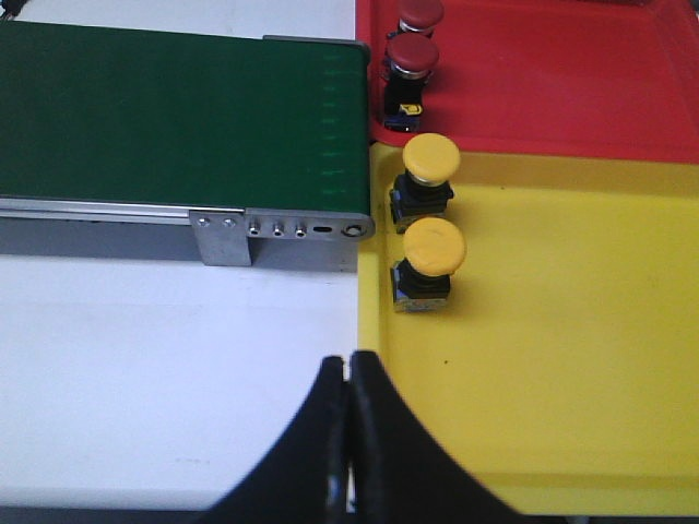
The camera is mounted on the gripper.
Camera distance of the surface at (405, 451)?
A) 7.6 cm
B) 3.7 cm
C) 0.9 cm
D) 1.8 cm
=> A) 7.6 cm
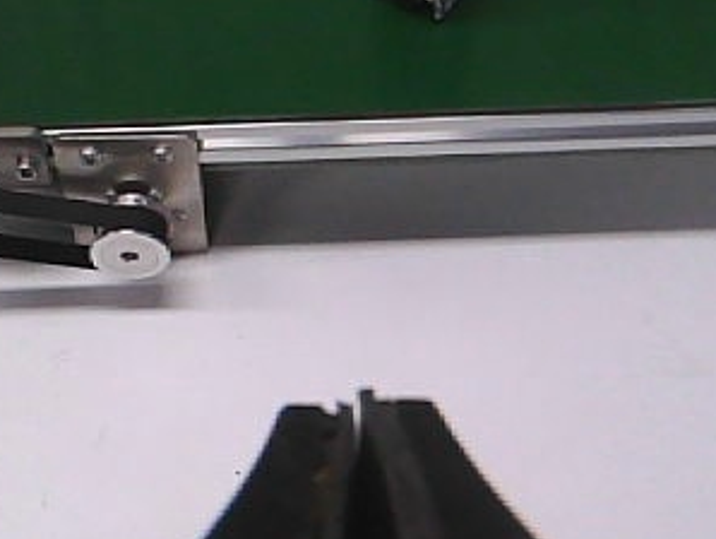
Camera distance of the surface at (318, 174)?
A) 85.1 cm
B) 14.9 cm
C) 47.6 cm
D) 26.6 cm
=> C) 47.6 cm
